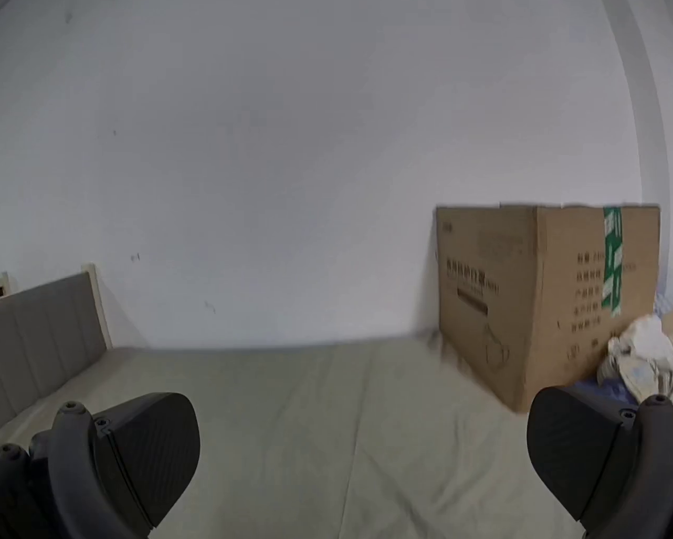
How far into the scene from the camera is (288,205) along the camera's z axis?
1100mm

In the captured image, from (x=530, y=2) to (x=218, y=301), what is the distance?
212.9cm

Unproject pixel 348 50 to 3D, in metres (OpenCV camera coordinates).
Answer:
(0.029, -0.872, 0.979)

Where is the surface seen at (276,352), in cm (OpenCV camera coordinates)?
(-23.3, 32.0, 112.0)

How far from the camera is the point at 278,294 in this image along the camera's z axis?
1.159 metres

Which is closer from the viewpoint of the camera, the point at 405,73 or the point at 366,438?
the point at 366,438

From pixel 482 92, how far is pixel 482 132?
0.189m

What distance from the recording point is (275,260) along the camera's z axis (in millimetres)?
1136

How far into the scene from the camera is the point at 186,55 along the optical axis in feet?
3.137

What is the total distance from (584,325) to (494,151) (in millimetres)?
830

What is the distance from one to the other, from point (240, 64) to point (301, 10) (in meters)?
0.354

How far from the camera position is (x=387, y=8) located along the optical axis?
93.3 cm

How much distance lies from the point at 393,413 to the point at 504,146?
1118 millimetres

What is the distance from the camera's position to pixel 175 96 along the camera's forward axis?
993 millimetres

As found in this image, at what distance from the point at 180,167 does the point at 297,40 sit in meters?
0.699

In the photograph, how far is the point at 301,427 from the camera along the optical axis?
0.674 m

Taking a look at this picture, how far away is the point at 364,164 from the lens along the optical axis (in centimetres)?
107.6

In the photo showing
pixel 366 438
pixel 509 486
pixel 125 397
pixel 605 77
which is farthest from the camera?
pixel 605 77

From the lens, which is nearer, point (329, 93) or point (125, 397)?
point (125, 397)

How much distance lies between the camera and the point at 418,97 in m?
1.022

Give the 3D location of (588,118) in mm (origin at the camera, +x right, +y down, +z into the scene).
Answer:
(1286, -760, 1023)

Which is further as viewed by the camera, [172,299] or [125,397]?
[172,299]

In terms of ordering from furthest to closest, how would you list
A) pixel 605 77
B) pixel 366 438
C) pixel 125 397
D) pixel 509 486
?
1. pixel 605 77
2. pixel 125 397
3. pixel 366 438
4. pixel 509 486
